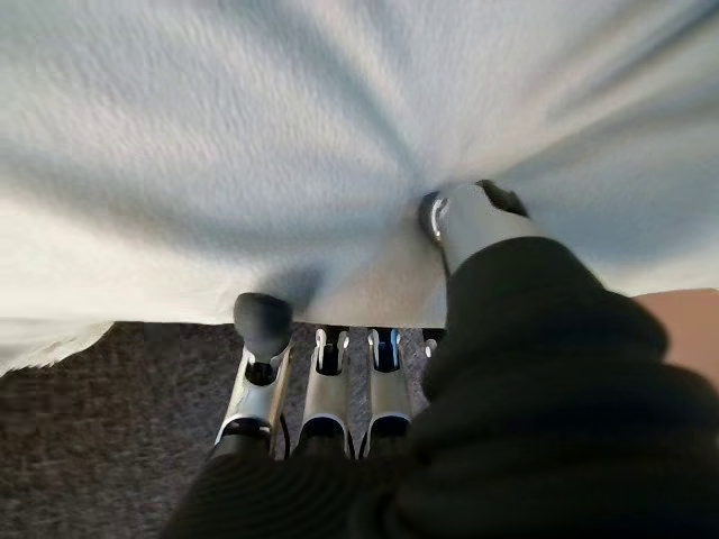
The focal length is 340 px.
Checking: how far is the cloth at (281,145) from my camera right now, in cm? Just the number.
7.4

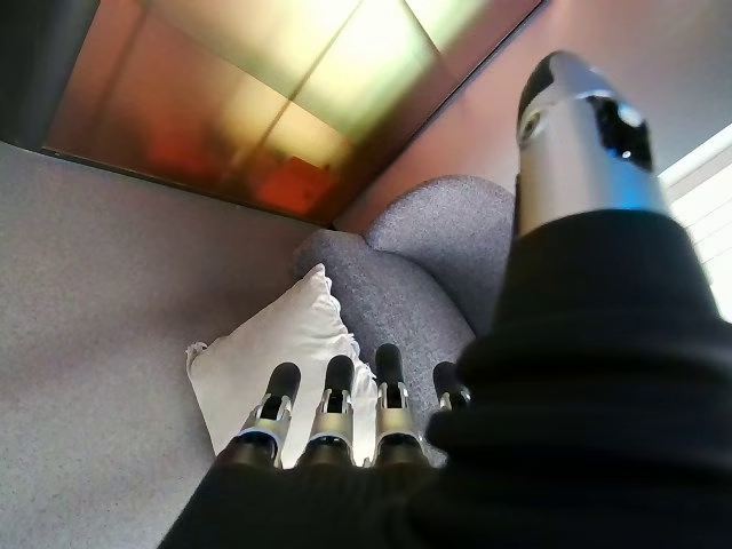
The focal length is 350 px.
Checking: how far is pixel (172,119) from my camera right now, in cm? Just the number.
98.6

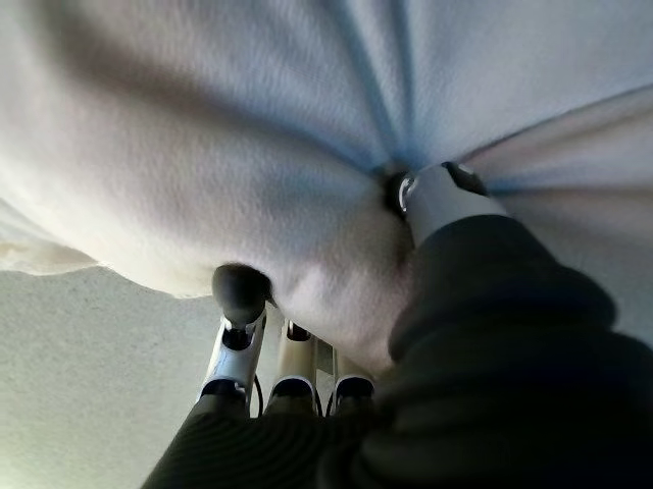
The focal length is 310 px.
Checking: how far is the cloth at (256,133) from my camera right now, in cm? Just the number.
8.3

